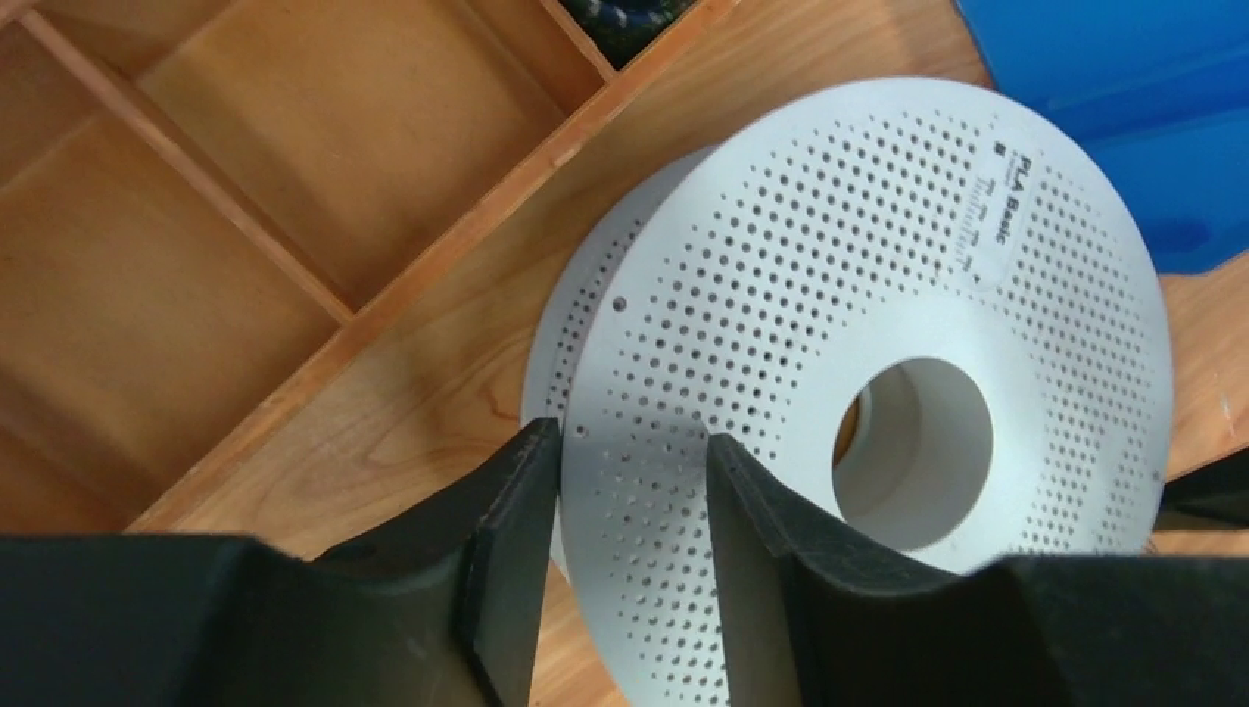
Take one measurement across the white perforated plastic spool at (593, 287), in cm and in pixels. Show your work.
True size ≈ 8.9 cm
Edge pixels: (521, 419), (657, 173)
Apparent size = √((657 − 521)² + (419 − 173)²) = 281 px
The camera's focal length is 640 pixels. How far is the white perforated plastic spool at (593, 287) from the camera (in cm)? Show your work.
Depth = focal length × true size ÷ apparent size = 640 × 8.9 ÷ 281 = 20.3 cm
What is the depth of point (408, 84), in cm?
18.1
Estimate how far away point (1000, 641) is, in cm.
3.4
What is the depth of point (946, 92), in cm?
16.2
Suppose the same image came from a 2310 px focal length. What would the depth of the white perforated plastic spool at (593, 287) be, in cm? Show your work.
Depth = focal length × true size ÷ apparent size = 2310 × 8.9 ÷ 281 = 73.2 cm
